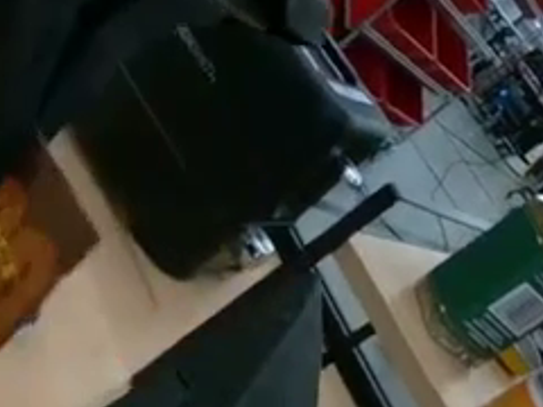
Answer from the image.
<question>Can you tell if point column 270, row 64 is closer to the camera than point column 302, row 356?</question>
<answer>No</answer>
<question>farther from camera: point column 127, row 73 or point column 14, row 211?</question>
<answer>point column 127, row 73</answer>
<question>distance from camera to point column 87, row 125, in cm? A rough figure will do. Just the number.</question>
<answer>51</answer>
<question>How far is point column 510, row 163 from where the picture was taken, in cm? A rough figure will do. Just the number.</question>
<answer>377</answer>
<question>How far is point column 14, row 211 from point column 510, row 163, in cm? A rough figure will do. Just the number.</question>
<answer>382</answer>
<question>How far does point column 489, row 159 lie from the point of view of this shot, in cm? A rough figure will do. Just the number.</question>
<answer>384</answer>
